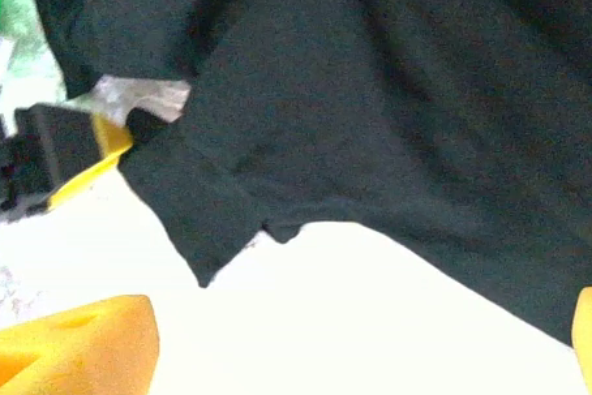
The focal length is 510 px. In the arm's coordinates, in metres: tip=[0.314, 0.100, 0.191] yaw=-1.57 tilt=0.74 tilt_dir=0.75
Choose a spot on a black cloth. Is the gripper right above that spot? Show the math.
Black cloth: at (510, 76)
Spot straight below the gripper: (552, 222)
Gap right in the image: about -0.012 m
Gap up in the image: about 0.066 m
Image right, in the arm's axes = (cos(yaw), sin(yaw)) = (cos(-1.57), sin(-1.57)) = (0.001, -1.000)
Image up, in the arm's axes = (-sin(yaw), cos(yaw)) = (1.000, 0.001)
Move = gap right * image right + gap up * image up = -0.012 * (0.001, -1.000) + 0.066 * (1.000, 0.001) = (0.066, 0.012) m
Target = tip + move = (0.314, 0.100) + (0.066, 0.012) = (0.380, 0.112) m
Distance to move = sqrt(0.066^2 + 0.012^2) = 0.067 m
Lined up (within 0.02 m)? 0.067 >= 0.02, so no
